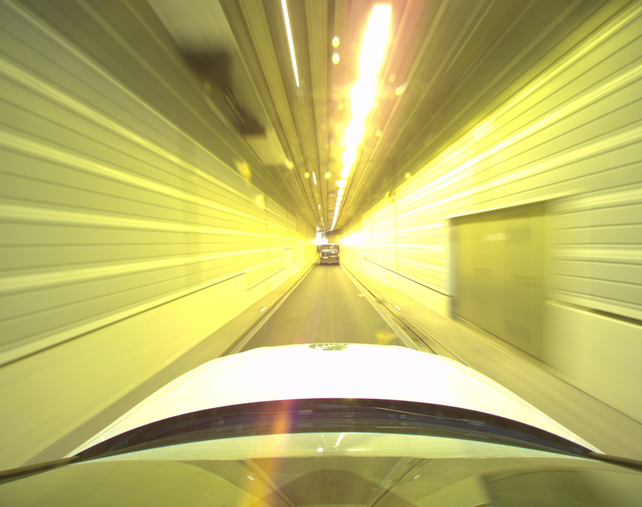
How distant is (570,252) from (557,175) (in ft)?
2.80

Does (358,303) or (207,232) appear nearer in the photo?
(207,232)

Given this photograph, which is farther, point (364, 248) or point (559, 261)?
point (364, 248)

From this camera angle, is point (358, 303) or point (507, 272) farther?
point (358, 303)

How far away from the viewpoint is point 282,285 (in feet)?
37.0

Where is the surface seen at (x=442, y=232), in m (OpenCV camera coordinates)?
(2.63, -0.43, 5.38)

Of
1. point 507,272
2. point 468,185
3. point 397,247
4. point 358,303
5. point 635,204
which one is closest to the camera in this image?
point 635,204

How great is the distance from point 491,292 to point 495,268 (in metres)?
0.42

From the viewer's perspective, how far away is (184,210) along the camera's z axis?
3.82m

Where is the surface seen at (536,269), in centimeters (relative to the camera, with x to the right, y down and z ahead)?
(276, 23, 314)

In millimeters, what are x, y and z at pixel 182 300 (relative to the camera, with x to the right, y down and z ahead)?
(-2199, 743, 3704)

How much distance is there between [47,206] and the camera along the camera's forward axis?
6.47ft

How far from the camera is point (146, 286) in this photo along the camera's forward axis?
2981 mm

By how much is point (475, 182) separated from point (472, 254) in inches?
51.2

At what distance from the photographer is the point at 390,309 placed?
6.44 meters

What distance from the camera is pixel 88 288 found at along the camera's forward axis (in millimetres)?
2253

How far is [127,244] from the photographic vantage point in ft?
8.92

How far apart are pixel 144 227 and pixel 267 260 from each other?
597cm

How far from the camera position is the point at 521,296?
3375 millimetres

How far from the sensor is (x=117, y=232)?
102 inches

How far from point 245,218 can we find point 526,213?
20.0ft

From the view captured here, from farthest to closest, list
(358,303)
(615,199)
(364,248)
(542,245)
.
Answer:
(364,248) → (358,303) → (542,245) → (615,199)

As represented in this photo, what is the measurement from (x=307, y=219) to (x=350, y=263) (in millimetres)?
6742
